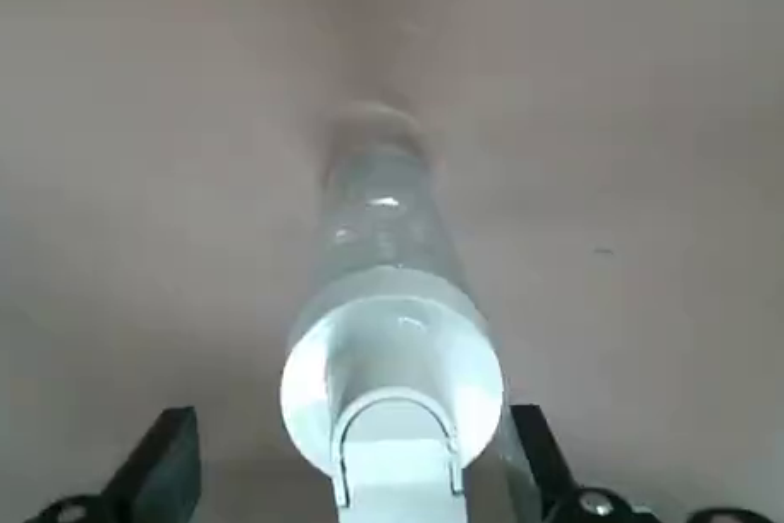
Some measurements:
1. how far the white flip cap at (x=398, y=475) from gripper fingers
Use centimetres.
Looks like 1.6 centimeters.
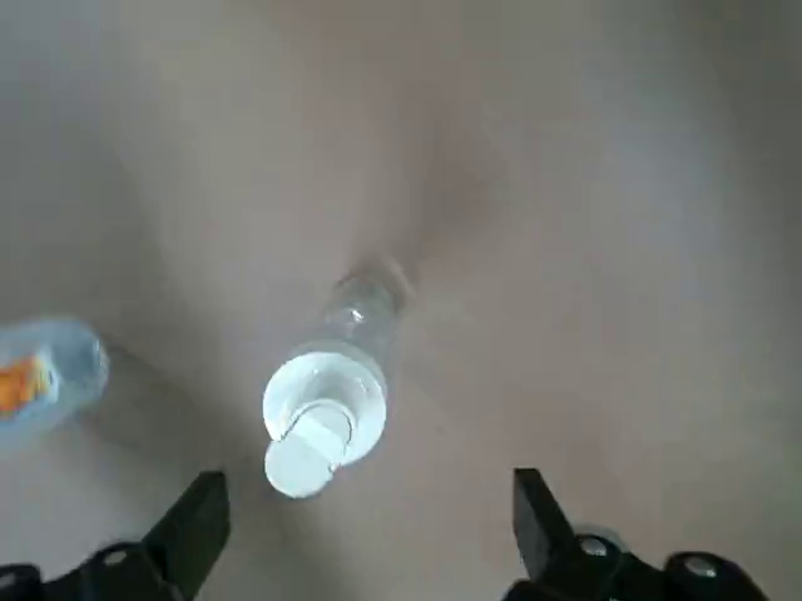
2. how far the white flip cap from gripper fingers
Use centimetres.
Looks like 6.1 centimeters.
